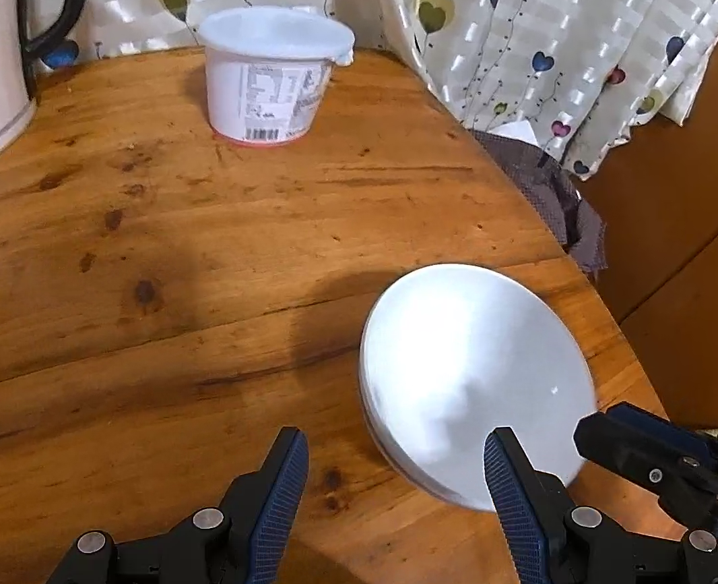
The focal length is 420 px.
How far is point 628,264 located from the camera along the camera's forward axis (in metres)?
0.825

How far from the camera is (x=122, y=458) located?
0.511ft

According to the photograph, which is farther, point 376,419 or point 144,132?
point 144,132

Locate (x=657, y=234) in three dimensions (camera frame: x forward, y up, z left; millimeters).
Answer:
(742, 146, -654)

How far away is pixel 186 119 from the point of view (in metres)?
0.309

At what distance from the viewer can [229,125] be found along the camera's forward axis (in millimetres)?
289

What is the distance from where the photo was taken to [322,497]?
0.170 m

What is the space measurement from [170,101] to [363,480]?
345mm

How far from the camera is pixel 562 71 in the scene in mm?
668

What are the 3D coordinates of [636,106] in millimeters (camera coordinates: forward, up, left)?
(627, 387, -535)

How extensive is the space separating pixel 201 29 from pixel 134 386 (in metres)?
0.239

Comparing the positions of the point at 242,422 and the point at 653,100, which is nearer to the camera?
the point at 242,422

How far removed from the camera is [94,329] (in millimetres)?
187

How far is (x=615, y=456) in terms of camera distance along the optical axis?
12.1 centimetres

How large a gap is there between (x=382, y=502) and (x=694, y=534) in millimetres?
145

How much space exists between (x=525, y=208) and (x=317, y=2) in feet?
1.286

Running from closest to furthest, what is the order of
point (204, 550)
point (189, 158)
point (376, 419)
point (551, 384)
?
1. point (204, 550)
2. point (376, 419)
3. point (551, 384)
4. point (189, 158)

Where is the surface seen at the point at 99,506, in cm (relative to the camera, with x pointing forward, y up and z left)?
(14.0, -9.0, 11.9)

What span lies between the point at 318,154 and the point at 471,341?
8.01 inches

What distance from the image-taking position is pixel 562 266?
1.035 ft

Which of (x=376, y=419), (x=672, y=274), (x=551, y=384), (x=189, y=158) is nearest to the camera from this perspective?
(x=376, y=419)

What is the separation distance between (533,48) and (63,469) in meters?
0.874
